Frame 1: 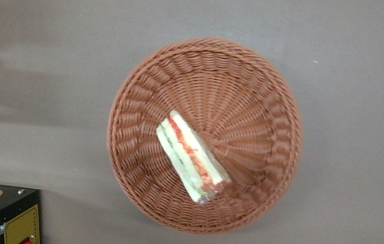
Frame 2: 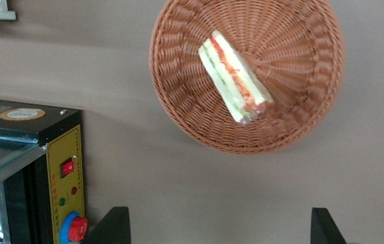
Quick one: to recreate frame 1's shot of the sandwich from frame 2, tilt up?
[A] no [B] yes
B
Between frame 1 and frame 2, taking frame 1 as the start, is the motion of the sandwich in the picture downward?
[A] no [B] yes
A
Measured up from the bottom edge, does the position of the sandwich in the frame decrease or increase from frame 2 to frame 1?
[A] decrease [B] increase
A
